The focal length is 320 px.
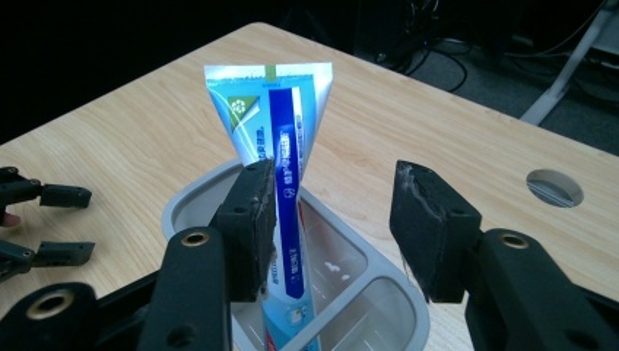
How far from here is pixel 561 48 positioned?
151.5 centimetres

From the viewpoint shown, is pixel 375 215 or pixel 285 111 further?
pixel 375 215

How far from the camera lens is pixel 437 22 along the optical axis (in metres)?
1.650

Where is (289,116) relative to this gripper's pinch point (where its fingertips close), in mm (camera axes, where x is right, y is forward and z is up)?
(-18, 34, 34)

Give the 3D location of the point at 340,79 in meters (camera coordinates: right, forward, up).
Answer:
(0.046, 0.460, 0.138)

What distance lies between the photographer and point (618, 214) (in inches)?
11.56

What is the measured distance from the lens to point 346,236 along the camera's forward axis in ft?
0.554

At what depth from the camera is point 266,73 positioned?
0.485 feet

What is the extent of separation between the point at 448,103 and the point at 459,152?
9.1 cm

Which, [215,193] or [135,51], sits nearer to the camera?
[215,193]

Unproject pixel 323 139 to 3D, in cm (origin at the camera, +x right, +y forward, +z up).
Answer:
(1.7, 38.1, 4.3)

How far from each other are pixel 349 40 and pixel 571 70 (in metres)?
0.907

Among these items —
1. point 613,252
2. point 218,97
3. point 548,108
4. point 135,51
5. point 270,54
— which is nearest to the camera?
point 218,97

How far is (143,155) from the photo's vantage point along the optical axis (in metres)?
0.379

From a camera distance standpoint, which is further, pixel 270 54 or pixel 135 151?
pixel 270 54

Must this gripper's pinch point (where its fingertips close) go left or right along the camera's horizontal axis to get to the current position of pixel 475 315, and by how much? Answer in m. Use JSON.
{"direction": "right", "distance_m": 0.028}

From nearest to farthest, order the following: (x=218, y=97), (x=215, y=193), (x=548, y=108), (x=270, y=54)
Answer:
(x=218, y=97), (x=215, y=193), (x=270, y=54), (x=548, y=108)

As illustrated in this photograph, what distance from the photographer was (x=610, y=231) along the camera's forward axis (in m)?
0.282

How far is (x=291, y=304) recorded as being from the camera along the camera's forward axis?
0.161 metres

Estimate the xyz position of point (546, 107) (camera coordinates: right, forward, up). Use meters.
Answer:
(0.998, 1.321, 0.284)

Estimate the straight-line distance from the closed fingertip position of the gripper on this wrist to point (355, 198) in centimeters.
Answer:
21.4

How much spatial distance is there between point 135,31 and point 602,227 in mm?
891

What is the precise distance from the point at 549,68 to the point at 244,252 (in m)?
2.001

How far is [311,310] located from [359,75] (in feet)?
1.235

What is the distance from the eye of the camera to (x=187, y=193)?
0.631ft

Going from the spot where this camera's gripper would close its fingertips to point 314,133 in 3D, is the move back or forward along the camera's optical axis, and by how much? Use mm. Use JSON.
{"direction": "forward", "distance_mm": 39}
